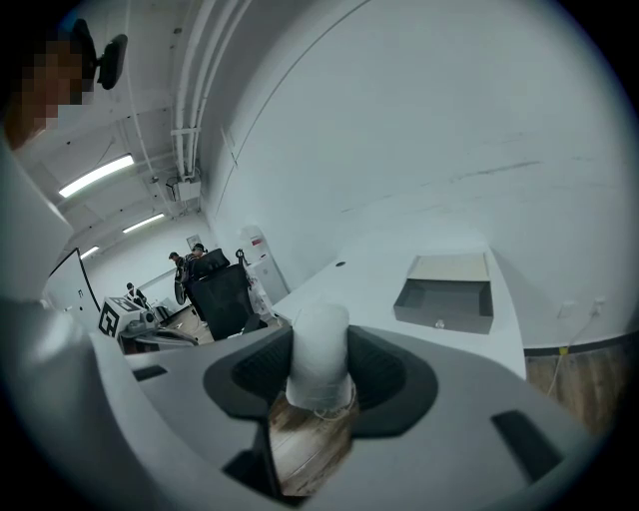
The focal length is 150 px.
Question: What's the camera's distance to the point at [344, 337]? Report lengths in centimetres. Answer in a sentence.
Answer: From the viewpoint of this photo, the point at [344, 337] is 10.4 centimetres away.

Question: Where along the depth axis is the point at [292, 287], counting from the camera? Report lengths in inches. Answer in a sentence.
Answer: In camera coordinates, the point at [292, 287] has a depth of 72.1 inches.

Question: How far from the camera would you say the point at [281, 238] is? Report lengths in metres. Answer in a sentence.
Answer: Measured from the camera, the point at [281, 238] is 1.497 metres away.

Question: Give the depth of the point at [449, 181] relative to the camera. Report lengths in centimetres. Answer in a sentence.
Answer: Seen from the camera, the point at [449, 181] lies at a depth of 46.0 centimetres.

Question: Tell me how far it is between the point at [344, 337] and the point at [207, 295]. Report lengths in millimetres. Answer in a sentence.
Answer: The real-world distance between the point at [344, 337] and the point at [207, 295] is approximately 1324 millimetres.

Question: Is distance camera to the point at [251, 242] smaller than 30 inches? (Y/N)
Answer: N

